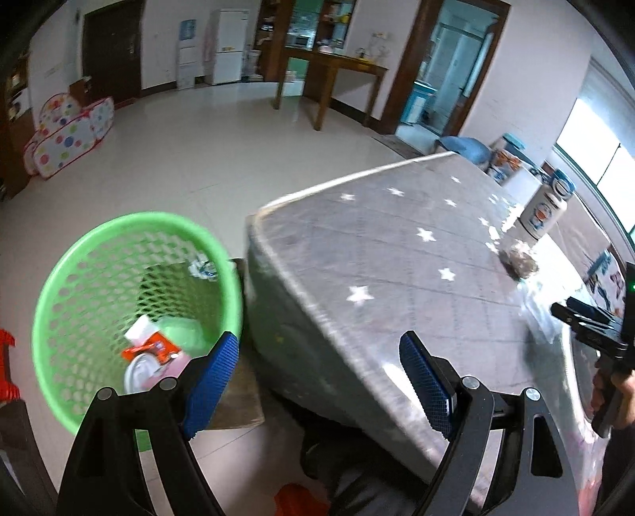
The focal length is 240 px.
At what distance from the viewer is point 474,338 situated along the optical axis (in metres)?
0.21

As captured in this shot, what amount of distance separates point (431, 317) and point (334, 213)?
154 mm

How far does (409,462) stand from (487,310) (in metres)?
0.19

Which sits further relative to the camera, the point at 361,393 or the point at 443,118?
the point at 443,118

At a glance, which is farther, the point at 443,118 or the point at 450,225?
the point at 443,118

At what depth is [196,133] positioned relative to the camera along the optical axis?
5.539 feet

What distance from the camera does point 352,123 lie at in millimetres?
2393

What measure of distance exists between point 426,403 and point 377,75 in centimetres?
276.3

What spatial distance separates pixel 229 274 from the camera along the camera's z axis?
22.4 cm

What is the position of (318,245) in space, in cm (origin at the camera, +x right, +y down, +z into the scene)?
(0.1, -2.4, 23.8)

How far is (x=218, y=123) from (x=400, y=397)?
246.7 centimetres

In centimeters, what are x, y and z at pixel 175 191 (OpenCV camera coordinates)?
(-83.0, -46.5, 121.4)

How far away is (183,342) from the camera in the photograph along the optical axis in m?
0.38

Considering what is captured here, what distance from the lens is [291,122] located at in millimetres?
2088

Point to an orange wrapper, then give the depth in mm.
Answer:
(153,349), 318 mm

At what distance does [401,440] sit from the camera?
0.509 ft

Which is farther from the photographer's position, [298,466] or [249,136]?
[249,136]

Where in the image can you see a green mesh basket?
(60, 302)

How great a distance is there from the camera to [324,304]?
201 mm
